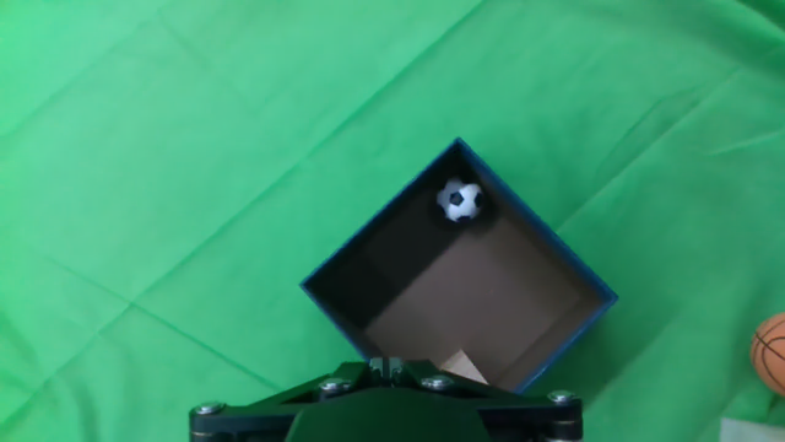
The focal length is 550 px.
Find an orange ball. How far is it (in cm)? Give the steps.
Position in the image: (767, 354)
Edges: (767, 319), (767, 386)
Size in pixels = 386 - 319 = 67 px
True size ~ 4.5 cm
Depth = focal length * true size / size in pixels = 550 * 4.5 / 67 = 36.9 cm
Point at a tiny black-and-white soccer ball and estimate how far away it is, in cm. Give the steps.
Position in the image: (459, 198)
Edges: (438, 195), (481, 207)
Size in pixels = sqrt((481 - 438)**2 + (207 - 195)**2) = 45 px
True size ~ 3.2 cm
Depth = focal length * true size / size in pixels = 550 * 3.2 / 45 = 39.1 cm
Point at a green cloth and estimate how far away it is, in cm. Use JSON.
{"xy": [222, 124], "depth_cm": 45.8}
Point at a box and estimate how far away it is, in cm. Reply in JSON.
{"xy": [475, 296], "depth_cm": 42.4}
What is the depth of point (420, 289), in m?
0.43
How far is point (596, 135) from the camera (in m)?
0.44
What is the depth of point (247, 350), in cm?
43.2
